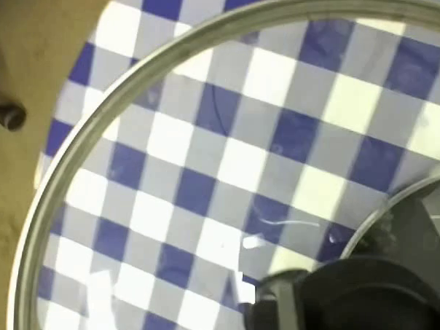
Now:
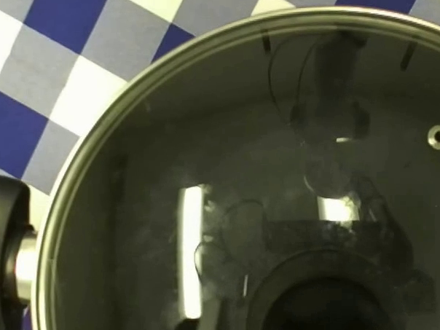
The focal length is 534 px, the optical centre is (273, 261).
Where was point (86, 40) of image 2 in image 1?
[306, 150]
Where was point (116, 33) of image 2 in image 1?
[325, 143]
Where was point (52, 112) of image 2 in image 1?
[291, 198]
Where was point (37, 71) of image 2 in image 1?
[278, 174]
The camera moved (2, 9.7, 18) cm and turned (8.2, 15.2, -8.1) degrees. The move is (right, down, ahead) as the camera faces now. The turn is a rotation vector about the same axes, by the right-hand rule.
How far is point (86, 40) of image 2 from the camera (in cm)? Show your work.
In image 1: (306, 150)
Lens distortion: small
With the camera's turn undone = (306, 150) rotated by (-8.2, -15.2, 8.1) degrees = (174, 223)
Shift in y = 223 - 40 = 183 px
Pixels from centre = 223 - 261 = -38 px
Depth = (focal length * move down - pixels from centre * move ahead) / shift = (534 * 9.7 - (-38) * 18) / 183 = (5179.8 - (-684)) / 183 = 5863.8 / 183 = 32.0 cm
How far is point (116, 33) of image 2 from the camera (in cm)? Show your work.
In image 1: (325, 143)
Lens distortion: small
With the camera's turn undone = (325, 143) rotated by (-8.2, -15.2, 8.1) degrees = (194, 219)
Shift in y = 219 - 33 = 186 px
Pixels from centre = 219 - 261 = -42 px
Depth = (focal length * move down - pixels from centre * move ahead) / shift = (534 * 9.7 - (-42) * 18) / 186 = (5179.8 - (-756)) / 186 = 5935.8 / 186 = 31.9 cm
